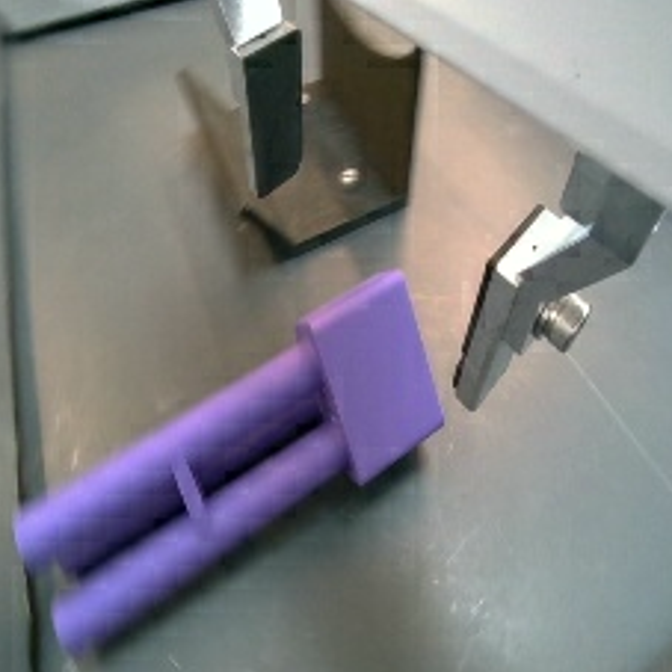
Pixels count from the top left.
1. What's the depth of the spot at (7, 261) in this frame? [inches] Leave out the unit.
10.1
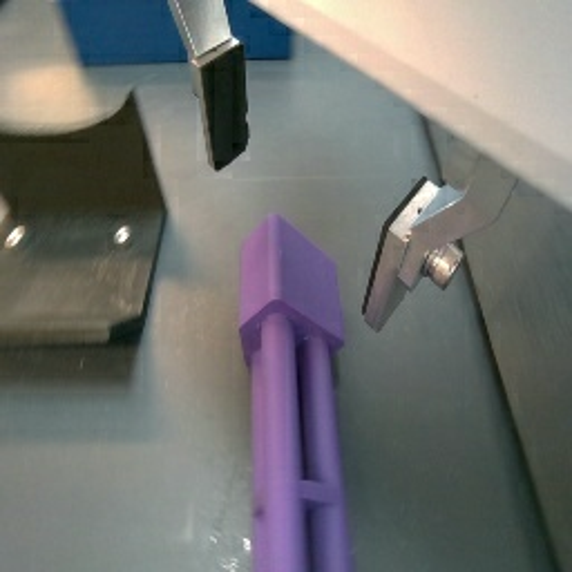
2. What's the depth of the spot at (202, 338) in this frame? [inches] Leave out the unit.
8.3
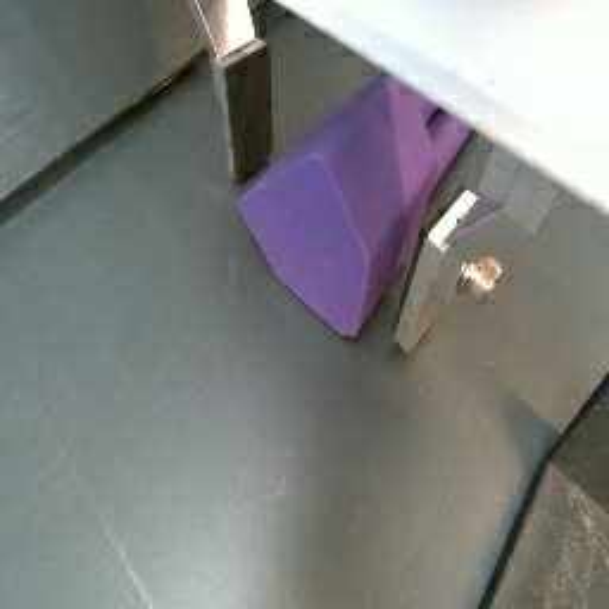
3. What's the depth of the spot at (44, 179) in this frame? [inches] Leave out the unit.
6.7
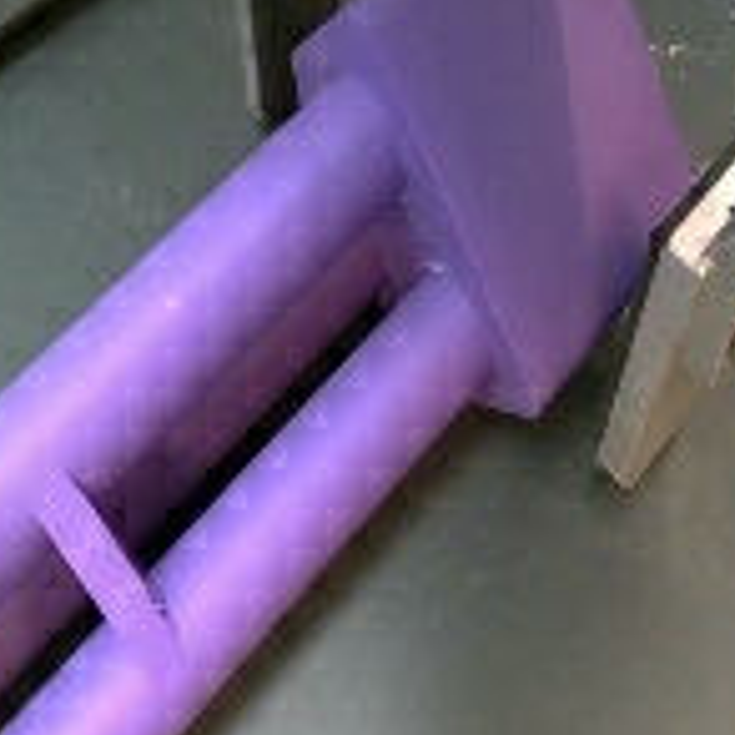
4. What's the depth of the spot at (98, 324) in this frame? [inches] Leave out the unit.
4.0
